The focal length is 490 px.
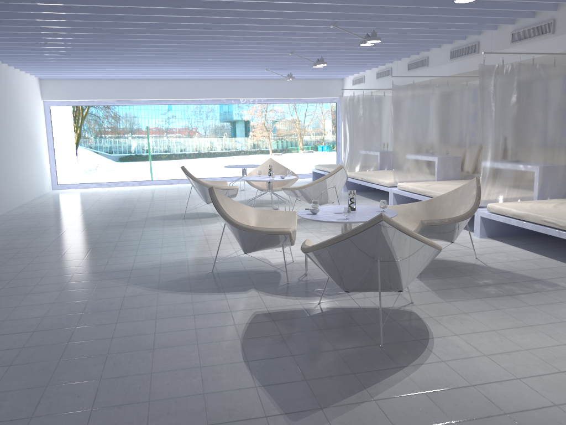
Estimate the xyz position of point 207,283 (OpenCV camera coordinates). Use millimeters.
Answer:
(-619, 579, 4025)

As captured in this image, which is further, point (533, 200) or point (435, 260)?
point (533, 200)

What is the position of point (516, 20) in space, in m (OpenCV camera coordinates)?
(2.90, -2.39, 6.09)

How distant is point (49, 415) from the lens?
217 centimetres

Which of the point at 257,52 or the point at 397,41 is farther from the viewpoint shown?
the point at 257,52

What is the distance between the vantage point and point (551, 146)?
5.53 meters

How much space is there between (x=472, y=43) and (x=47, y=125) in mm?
8979

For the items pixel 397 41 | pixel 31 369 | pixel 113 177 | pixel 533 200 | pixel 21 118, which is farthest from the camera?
pixel 113 177

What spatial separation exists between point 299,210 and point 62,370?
529 centimetres

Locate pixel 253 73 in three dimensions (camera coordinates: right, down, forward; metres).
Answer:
(-0.65, -3.11, 11.00)

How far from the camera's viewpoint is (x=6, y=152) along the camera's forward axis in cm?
831

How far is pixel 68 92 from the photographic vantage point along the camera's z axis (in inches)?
429

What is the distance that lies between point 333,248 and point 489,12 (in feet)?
14.1

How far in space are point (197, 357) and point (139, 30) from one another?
15.8 feet

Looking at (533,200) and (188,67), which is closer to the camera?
(533,200)

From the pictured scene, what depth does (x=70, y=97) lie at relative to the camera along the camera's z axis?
10.9 meters

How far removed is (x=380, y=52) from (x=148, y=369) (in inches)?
282

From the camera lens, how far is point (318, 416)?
6.93 feet

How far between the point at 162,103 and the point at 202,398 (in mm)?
10135

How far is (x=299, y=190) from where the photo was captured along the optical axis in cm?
645

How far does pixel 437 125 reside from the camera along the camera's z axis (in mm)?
7520

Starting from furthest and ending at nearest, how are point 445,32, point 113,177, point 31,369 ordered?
point 113,177 → point 445,32 → point 31,369

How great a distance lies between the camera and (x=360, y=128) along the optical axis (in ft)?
31.4
